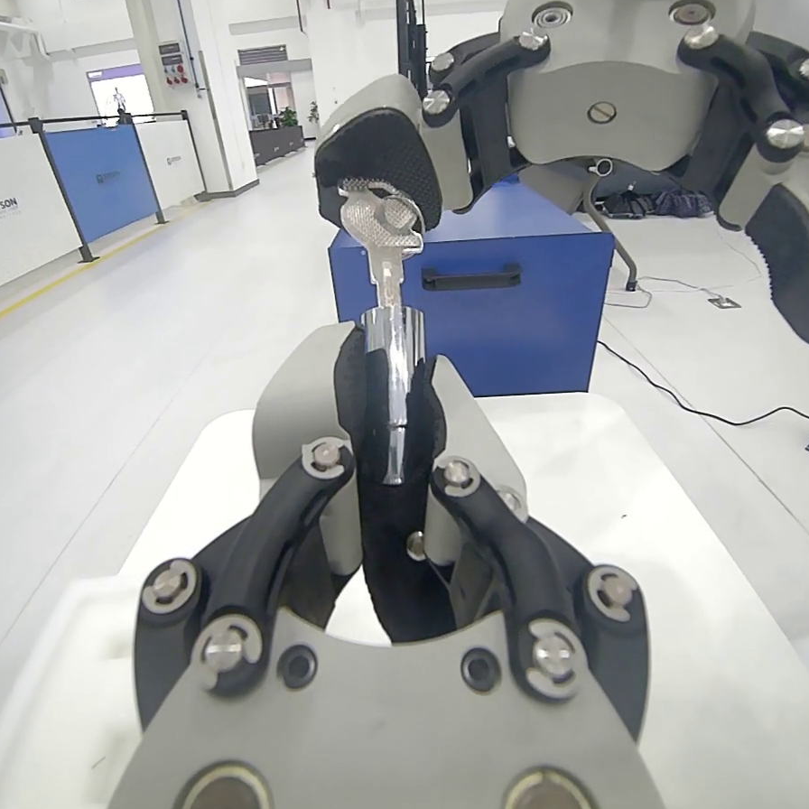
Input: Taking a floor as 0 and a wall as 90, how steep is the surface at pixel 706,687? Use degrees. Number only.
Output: 0
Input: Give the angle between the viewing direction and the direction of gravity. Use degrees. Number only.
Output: 56
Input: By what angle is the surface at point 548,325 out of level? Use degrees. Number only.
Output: 87
